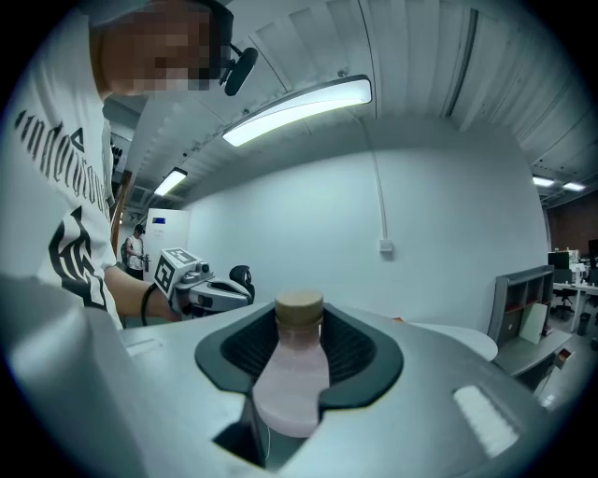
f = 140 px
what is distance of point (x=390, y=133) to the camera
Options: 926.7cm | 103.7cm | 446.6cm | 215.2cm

103.7cm

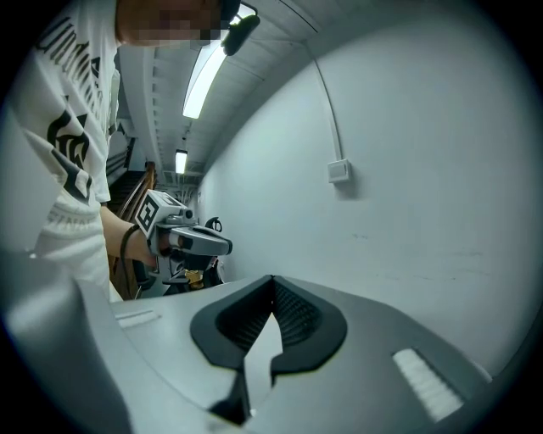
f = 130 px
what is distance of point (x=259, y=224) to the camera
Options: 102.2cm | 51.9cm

102.2cm

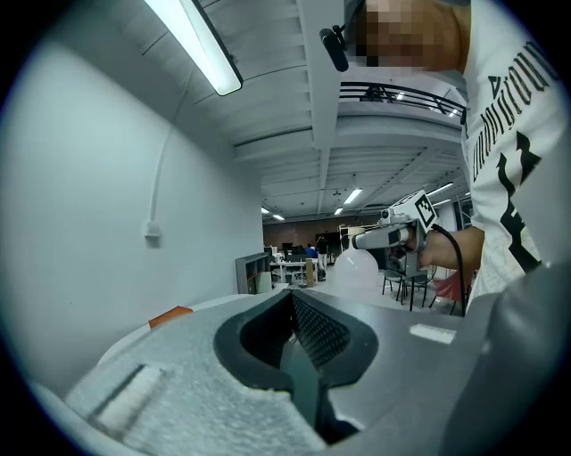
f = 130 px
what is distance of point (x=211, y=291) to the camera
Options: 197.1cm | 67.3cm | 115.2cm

115.2cm

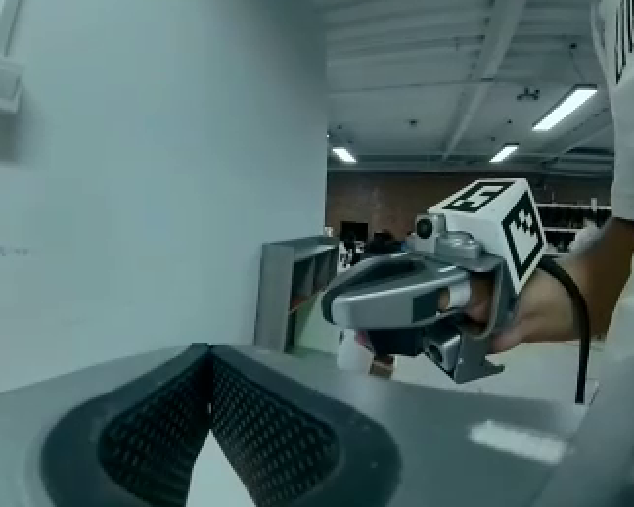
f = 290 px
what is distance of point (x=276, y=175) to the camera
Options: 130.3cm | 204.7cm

130.3cm

